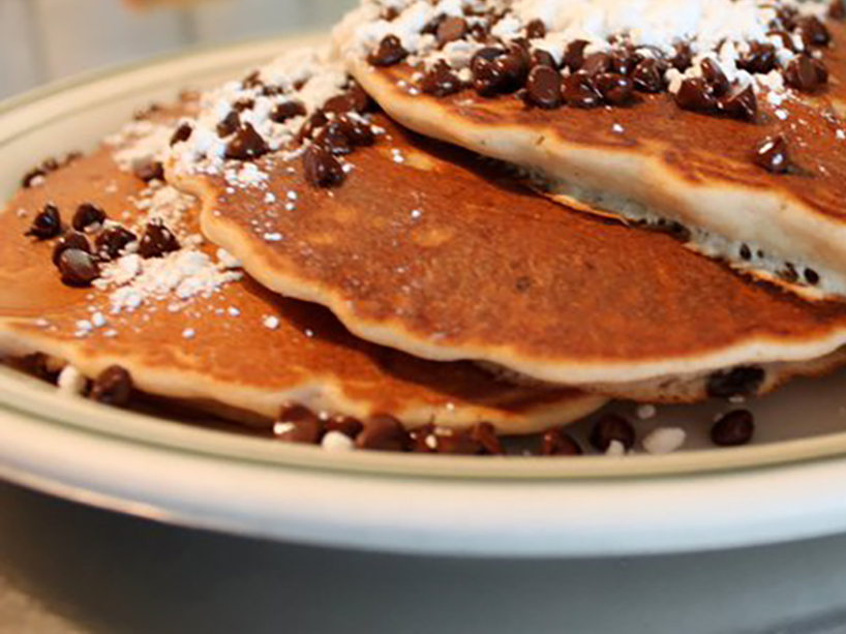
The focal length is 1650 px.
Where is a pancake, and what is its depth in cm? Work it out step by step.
Position in the image: (480, 253)
Opposite edges: (173, 149), (823, 367)
Apparent span = sqrt((823 - 173)^2 + (367 - 149)^2) = 686 px
Physical span ≈ 14.0 cm
Distance = focal length * physical span / apparent span = 1650 * 14.0 / 686 = 33.7 cm
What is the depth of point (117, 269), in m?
0.351
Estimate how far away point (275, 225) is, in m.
0.344
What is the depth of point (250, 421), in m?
0.327
